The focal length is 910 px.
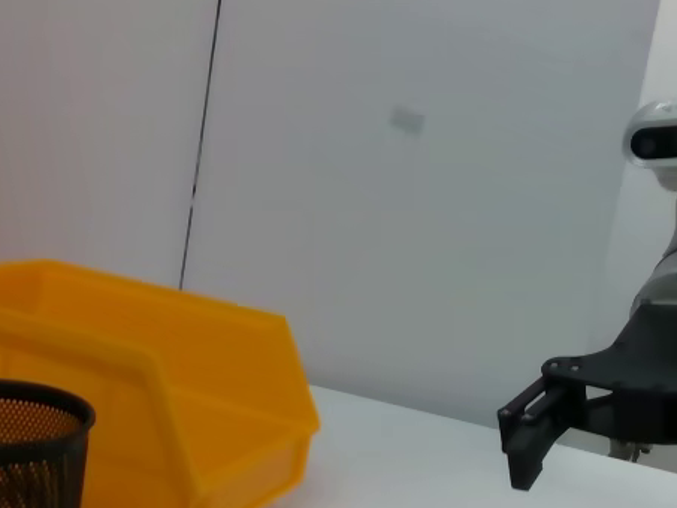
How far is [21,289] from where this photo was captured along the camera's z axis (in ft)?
1.94

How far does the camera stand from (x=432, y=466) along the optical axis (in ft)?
2.22

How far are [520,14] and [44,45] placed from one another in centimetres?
40.8

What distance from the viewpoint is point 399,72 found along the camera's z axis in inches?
33.13

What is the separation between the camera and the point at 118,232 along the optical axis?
2.547ft

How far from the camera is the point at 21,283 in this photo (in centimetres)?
59.1

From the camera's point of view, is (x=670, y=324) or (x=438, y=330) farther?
(x=438, y=330)

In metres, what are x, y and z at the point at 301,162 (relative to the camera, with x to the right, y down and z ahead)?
(-0.035, -0.087, 0.869)

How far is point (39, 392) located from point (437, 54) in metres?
0.54

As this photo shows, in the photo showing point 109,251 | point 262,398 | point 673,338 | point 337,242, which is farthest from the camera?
point 337,242

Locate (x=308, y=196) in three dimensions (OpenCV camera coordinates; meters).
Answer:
(-0.028, -0.055, 0.870)

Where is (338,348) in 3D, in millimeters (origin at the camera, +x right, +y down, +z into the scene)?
(0, 91, 871)

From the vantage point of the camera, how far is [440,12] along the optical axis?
0.83m

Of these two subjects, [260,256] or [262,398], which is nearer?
[262,398]

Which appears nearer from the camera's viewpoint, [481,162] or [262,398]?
[262,398]

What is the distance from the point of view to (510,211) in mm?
826

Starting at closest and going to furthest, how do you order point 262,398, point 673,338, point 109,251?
point 673,338
point 262,398
point 109,251

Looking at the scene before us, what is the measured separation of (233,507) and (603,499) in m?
0.32

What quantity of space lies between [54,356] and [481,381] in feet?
1.58

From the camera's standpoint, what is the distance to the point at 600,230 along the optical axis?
0.81 m

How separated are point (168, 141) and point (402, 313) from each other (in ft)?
0.87

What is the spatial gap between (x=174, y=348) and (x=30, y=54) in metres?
0.23

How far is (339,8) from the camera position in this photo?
2.790 ft
